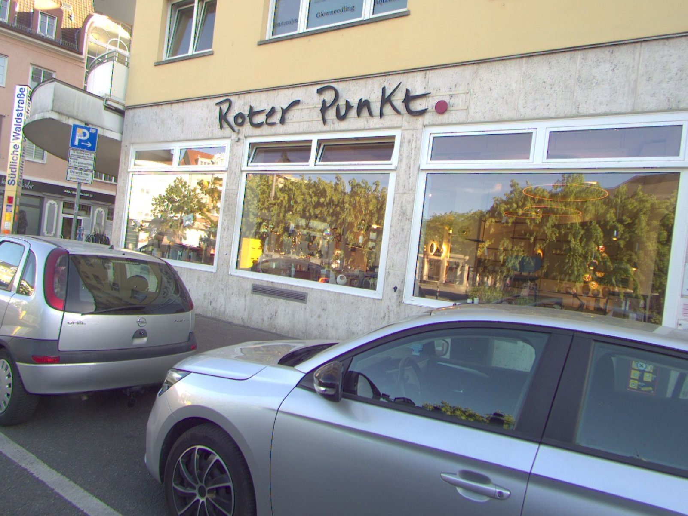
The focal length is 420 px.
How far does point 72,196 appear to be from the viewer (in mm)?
24260

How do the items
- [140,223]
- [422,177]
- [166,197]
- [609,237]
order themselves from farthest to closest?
1. [609,237]
2. [166,197]
3. [140,223]
4. [422,177]

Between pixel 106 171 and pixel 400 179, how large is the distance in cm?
1309

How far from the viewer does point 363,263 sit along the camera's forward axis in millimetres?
13053

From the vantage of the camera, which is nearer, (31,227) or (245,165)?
(245,165)

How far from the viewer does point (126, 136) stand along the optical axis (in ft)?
33.2

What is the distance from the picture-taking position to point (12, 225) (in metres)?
15.2

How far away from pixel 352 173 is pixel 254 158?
7.59ft

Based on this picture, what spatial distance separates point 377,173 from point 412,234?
115cm

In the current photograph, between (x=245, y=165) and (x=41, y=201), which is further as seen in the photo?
(x=41, y=201)

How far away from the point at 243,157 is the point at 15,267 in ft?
17.0

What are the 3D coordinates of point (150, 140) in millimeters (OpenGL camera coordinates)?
(-4448, 2587, -9681)

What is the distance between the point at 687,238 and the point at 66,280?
20.8 feet

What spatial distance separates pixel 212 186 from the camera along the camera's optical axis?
15755mm

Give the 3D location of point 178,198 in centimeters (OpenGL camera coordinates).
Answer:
(-444, 153, -1133)

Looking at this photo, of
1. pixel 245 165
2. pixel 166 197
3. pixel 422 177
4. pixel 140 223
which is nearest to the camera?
pixel 422 177

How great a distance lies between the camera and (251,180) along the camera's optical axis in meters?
8.49

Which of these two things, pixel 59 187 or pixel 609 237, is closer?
pixel 609 237

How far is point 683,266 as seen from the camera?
493cm

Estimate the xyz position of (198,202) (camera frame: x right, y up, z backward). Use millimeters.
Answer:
(-5232, 1908, -15197)

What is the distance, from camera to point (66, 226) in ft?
92.2

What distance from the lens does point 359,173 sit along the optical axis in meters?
6.96

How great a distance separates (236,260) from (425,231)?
370 centimetres
